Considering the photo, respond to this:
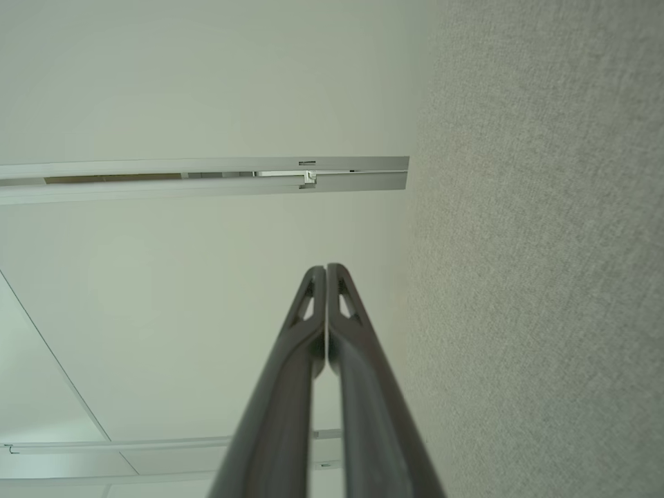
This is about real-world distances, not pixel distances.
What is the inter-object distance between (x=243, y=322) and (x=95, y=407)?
600 mm

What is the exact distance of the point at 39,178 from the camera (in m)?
0.66

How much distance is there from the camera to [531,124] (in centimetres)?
19.3

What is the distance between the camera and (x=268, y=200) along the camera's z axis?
2.438ft

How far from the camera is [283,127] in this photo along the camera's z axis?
0.67 m

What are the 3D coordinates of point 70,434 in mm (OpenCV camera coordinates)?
(-878, 625, 1063)

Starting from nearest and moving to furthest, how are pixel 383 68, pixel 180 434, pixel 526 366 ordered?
pixel 526 366 < pixel 383 68 < pixel 180 434

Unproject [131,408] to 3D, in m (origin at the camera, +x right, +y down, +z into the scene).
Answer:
(-0.633, 0.503, 1.024)

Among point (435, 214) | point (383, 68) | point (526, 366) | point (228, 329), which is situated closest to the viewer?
point (526, 366)

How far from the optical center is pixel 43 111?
0.61m

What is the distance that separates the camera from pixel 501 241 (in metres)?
0.22

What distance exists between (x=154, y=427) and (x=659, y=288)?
1.32 meters

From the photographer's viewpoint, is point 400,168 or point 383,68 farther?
point 400,168

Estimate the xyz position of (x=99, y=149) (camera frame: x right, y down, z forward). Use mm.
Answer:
(-473, -203, 656)

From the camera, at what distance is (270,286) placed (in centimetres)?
85.8

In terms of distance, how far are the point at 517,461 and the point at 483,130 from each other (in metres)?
0.21

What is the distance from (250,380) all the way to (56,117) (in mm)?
817

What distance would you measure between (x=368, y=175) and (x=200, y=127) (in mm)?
356

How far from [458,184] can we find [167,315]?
32.33 inches

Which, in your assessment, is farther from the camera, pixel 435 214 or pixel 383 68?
pixel 383 68

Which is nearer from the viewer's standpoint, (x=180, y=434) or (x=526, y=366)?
(x=526, y=366)

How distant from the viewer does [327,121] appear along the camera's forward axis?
2.218ft

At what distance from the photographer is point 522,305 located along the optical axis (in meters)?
0.20
